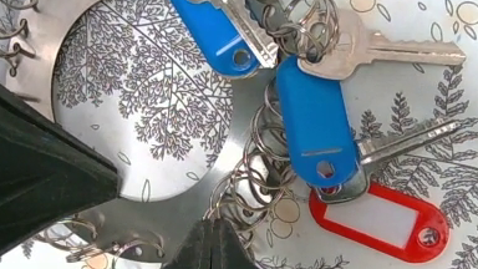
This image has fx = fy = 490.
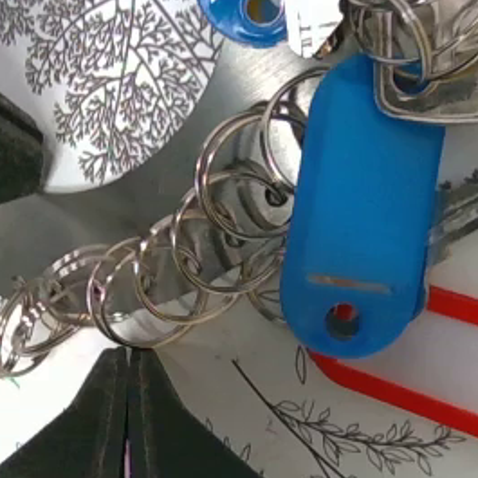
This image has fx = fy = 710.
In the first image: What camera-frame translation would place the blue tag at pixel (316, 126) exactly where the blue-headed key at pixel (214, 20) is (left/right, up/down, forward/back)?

Left 0.034 metres, up 0.038 metres, forward 0.009 metres

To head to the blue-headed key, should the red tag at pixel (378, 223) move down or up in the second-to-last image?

Up

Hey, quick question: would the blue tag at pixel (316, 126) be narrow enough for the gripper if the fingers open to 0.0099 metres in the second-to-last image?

No

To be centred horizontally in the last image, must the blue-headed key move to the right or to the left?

Left

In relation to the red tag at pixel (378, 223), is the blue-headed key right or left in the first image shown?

Left

